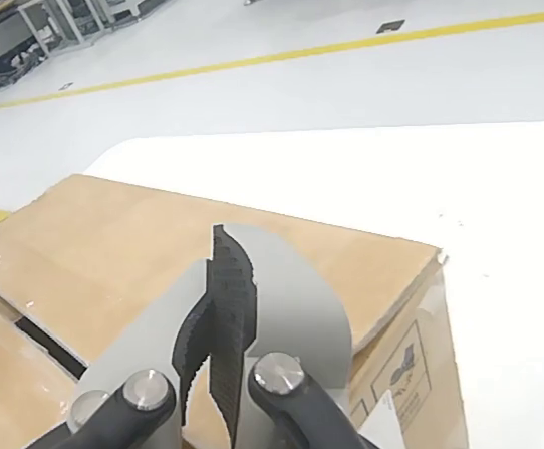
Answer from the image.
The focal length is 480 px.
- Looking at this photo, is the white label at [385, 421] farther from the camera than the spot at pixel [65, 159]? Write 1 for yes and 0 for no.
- 0
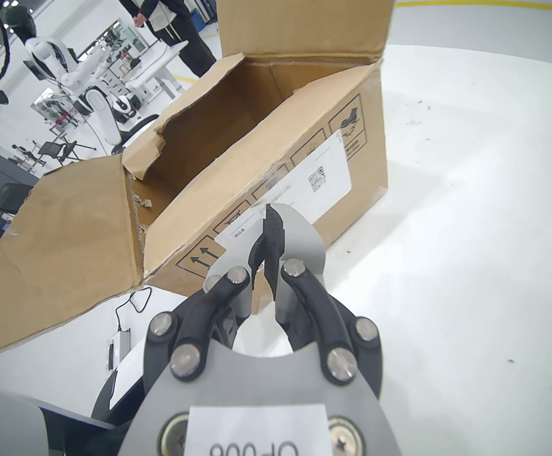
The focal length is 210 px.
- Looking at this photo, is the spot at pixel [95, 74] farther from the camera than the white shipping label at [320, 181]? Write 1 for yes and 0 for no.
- 1
